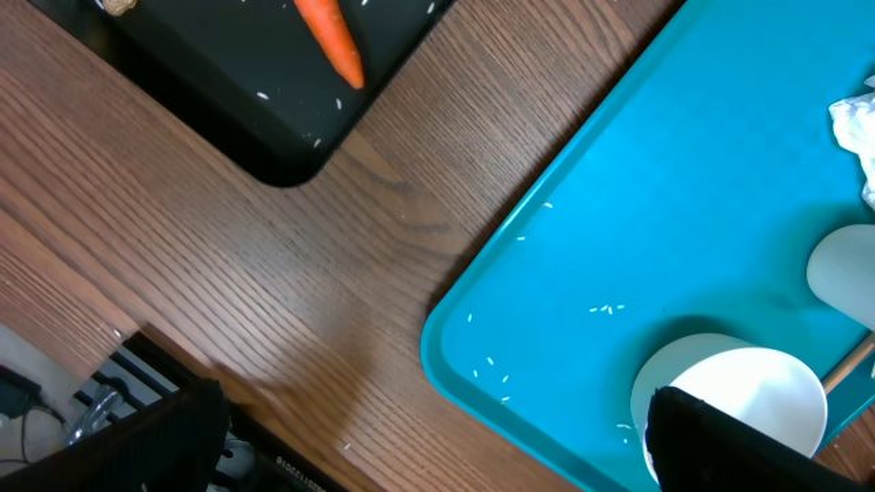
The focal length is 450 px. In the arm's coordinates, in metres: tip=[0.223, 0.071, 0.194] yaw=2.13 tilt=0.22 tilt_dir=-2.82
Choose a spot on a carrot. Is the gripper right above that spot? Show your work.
Carrot: at (330, 34)
Where the gripper would land: (420, 224)
Gap right in the picture: about -0.051 m
Gap up in the picture: about 0.110 m
Picture right, in the arm's axes = (cos(yaw), sin(yaw)) = (cos(2.13), sin(2.13)) = (-0.531, 0.848)
Picture up, in the arm's axes = (-sin(yaw), cos(yaw)) = (-0.848, -0.531)
Move = gap right * picture right + gap up * picture up = -0.051 * (-0.531, 0.848) + 0.110 * (-0.848, -0.531) = (-0.066, -0.102) m
Target = tip + move = (0.223, 0.071) + (-0.066, -0.102) = (0.157, -0.031) m
Distance to move = sqrt((-0.066)^2 + (-0.102)^2) = 0.121 m
Lined up (within 0.02 m)? 0.121 >= 0.02, so no
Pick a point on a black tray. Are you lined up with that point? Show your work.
Black tray: at (208, 52)
Where the gripper would land: (420, 224)
Gap right in the picture: about -0.126 m
Gap up in the picture: about 0.102 m
Picture right, in the arm's axes = (cos(yaw), sin(yaw)) = (cos(2.13), sin(2.13)) = (-0.531, 0.848)
Picture up, in the arm's axes = (-sin(yaw), cos(yaw)) = (-0.848, -0.531)
Move = gap right * picture right + gap up * picture up = -0.126 * (-0.531, 0.848) + 0.102 * (-0.848, -0.531) = (-0.020, -0.161) m
Target = tip + move = (0.223, 0.071) + (-0.020, -0.161) = (0.203, -0.090) m
Distance to move = sqrt((-0.020)^2 + (-0.161)^2) = 0.162 m
Lined up (within 0.02 m)? 0.162 >= 0.02, so no
